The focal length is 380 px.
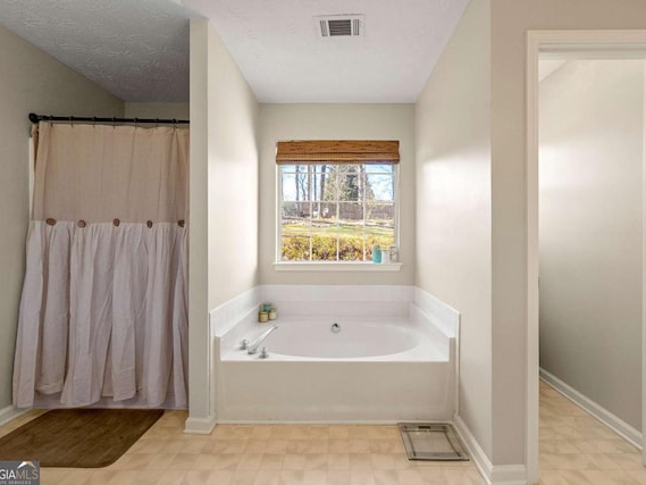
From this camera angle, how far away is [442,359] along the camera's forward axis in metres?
2.45

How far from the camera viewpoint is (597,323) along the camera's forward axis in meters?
2.55

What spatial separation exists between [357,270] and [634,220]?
212 cm

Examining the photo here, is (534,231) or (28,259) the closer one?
(534,231)

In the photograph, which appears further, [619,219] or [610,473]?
[619,219]

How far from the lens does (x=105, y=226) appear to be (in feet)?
8.50

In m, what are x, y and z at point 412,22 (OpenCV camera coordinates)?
(0.54, -1.31, 2.28)

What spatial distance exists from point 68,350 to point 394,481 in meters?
2.21

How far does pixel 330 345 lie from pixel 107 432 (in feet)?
5.80

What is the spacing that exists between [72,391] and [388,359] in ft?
6.80

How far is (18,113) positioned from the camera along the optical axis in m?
2.54

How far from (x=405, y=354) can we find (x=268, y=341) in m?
1.16

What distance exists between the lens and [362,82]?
10.3 feet

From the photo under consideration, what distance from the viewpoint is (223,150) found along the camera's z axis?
2.60 metres

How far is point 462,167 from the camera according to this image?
2.24 meters

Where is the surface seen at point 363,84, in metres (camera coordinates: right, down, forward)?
(0.34, -1.31, 3.19)

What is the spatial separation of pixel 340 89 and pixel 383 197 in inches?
42.3

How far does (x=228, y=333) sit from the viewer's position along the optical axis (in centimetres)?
264

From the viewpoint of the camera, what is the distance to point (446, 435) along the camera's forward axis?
2261mm

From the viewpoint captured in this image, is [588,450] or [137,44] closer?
[588,450]

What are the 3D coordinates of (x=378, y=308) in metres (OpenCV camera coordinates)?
(0.53, 0.62, 3.63)
